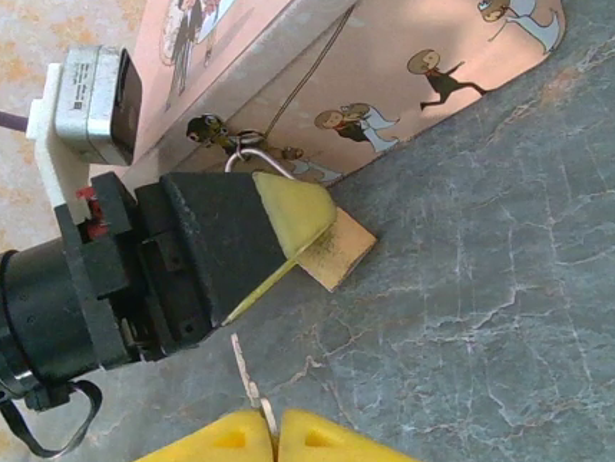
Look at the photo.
I wonder if the point at <382, 144> is further away from the camera than the point at <175, 263>. Answer yes or no.
Yes.

How much distance lies between the point at <423, 63> and the point at <52, 299>, point to point? (in centimeters) Use a full sentence.
The straight-line distance between the point at <423, 63> and the point at <52, 299> is 15.8cm.

Camera distance of the point at <52, 299>? (in centimeters) Use a full sentence.
The camera's distance to the point at <52, 299> comes out to 19.9cm.

Say the depth of the point at <383, 15>. (in centimeters) Use a full sentence.
The point at <383, 15> has a depth from the camera of 17.9cm.

Estimate the real-world distance between the point at <436, 287> and the point at <383, 15>. (in centimeters) Use a full sentence.
The point at <383, 15> lies at a distance from the point at <436, 287> of about 9.7cm.

distance the point at <382, 144> and the point at <275, 69>
(in centimeters) Use a full sentence.
The segment joining the point at <382, 144> and the point at <275, 69> has a length of 6.8cm.

What's the distance to the point at <275, 69> from the camera position? (in centimeters) Use a full sentence.
The point at <275, 69> lies at roughly 21.1cm from the camera.

the depth at the point at <423, 63>? (in centimeters) Use a full sentence.
The estimated depth of the point at <423, 63> from the camera is 20.1cm.

